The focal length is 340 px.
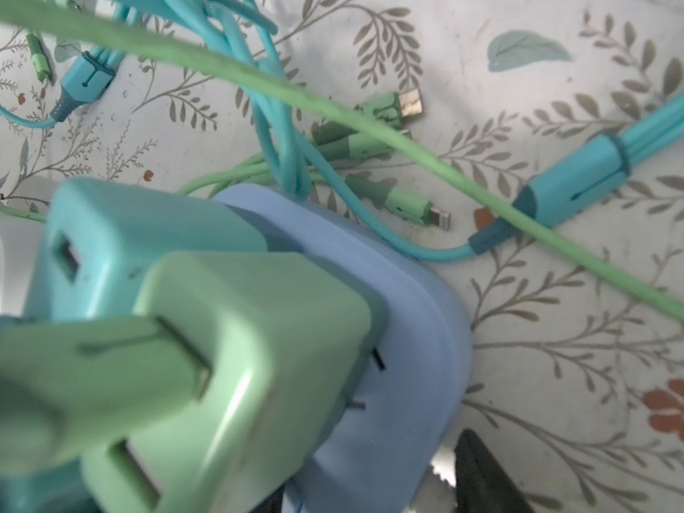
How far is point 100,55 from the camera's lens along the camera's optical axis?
187 millimetres

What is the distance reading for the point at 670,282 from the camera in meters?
0.08

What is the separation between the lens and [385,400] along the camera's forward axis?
0.266 ft

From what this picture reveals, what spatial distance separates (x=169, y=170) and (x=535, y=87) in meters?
0.16

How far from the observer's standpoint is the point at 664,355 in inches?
3.11

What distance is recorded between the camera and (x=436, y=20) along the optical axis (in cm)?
10.9

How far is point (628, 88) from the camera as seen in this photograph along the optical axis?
0.272 ft

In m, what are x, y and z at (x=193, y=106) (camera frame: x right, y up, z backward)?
(-0.068, 0.065, -0.165)

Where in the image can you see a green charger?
[243, 368]

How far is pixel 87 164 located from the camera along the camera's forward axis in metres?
0.21

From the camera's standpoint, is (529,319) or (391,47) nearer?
(529,319)

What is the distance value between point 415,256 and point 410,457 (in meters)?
0.05

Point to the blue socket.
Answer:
[392,325]

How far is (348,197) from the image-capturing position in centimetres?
10.7

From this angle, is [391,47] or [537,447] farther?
[391,47]

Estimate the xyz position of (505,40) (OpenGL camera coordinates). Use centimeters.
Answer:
(4.9, 6.1, -9.8)

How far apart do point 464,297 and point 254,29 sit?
133mm

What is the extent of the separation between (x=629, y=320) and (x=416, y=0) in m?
0.11
